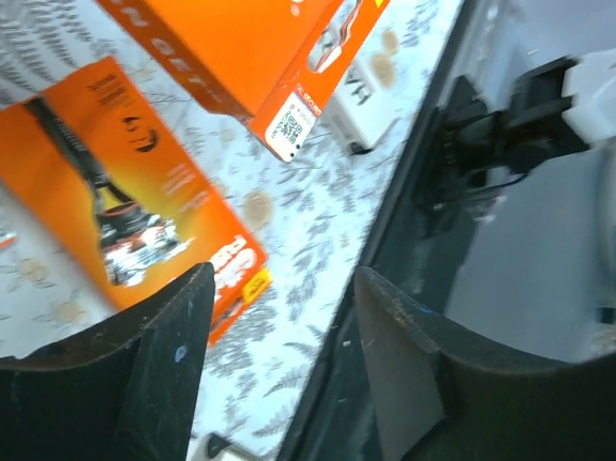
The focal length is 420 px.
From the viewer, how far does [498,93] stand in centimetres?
59.1

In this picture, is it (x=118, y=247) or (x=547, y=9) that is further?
(x=547, y=9)

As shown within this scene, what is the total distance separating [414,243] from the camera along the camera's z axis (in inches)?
18.09

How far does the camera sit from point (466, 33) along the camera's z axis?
0.56 meters

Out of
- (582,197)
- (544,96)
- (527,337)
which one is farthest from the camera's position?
(582,197)

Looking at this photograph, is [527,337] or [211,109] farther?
[527,337]

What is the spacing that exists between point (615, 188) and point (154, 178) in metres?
0.78

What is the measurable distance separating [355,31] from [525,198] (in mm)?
557

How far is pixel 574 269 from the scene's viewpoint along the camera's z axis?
69.6 cm

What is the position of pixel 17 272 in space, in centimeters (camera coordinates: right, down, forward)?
(-17.4, 2.5, 24.1)

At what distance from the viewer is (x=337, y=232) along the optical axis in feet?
1.30

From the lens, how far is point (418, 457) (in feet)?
0.26

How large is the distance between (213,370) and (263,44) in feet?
0.85

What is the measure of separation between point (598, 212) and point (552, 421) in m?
0.87

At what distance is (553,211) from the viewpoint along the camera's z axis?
664 mm

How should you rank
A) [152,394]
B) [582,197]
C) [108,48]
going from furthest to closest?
[582,197] > [108,48] > [152,394]

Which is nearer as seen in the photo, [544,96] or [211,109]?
[211,109]

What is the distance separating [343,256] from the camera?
397 mm

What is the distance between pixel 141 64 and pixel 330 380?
11.94 inches

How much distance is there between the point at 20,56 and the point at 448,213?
1.416 ft

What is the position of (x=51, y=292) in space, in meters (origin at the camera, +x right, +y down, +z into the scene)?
(-0.159, 0.039, 0.251)

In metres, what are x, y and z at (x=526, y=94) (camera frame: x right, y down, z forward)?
(0.211, -0.132, 0.412)

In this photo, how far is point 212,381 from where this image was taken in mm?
311
